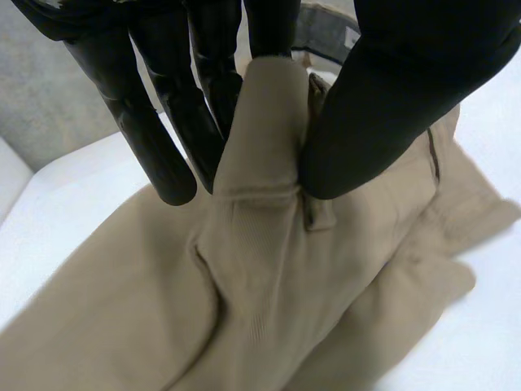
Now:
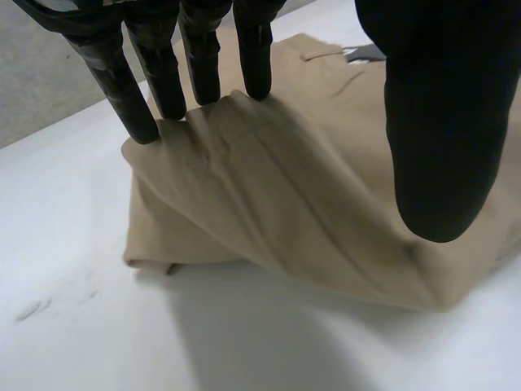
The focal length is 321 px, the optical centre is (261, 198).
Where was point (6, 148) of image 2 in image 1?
[107, 140]
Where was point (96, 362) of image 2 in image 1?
out of view
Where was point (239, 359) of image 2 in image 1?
out of view
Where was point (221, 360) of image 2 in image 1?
out of view
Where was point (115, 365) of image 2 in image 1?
out of view
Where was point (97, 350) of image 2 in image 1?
out of view
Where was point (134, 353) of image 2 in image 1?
out of view
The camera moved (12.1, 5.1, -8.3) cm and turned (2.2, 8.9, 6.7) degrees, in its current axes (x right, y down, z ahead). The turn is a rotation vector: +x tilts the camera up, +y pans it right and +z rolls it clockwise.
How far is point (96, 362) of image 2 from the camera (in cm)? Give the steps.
Same point in image 1: out of view, so can't triangulate
Depth by eye ≈ 18.9 cm
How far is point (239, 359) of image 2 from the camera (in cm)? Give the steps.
Same point in image 1: out of view, so can't triangulate
Depth by eye ≈ 16.8 cm
